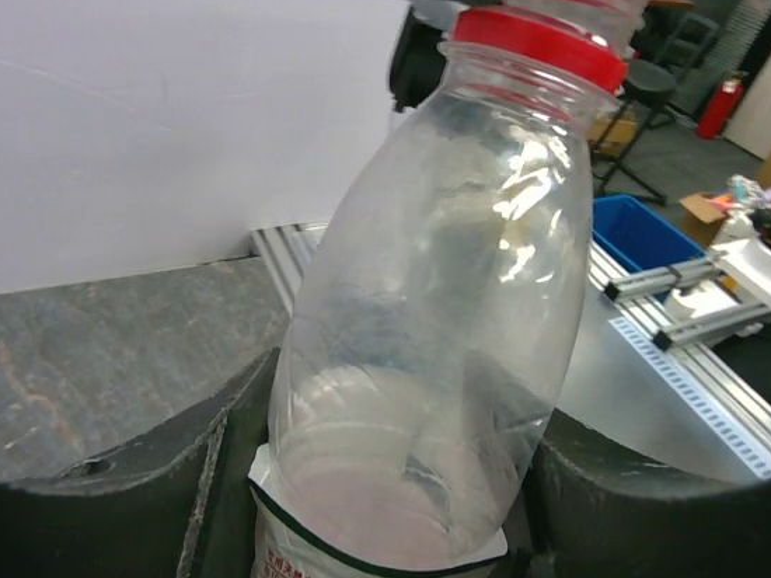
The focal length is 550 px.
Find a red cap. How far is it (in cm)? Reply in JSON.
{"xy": [487, 27], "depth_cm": 8.5}
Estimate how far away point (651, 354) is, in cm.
81.2
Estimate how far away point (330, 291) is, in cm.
9.2
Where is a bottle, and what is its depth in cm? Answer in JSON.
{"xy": [431, 340], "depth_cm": 8.6}
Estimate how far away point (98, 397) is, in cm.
60.4
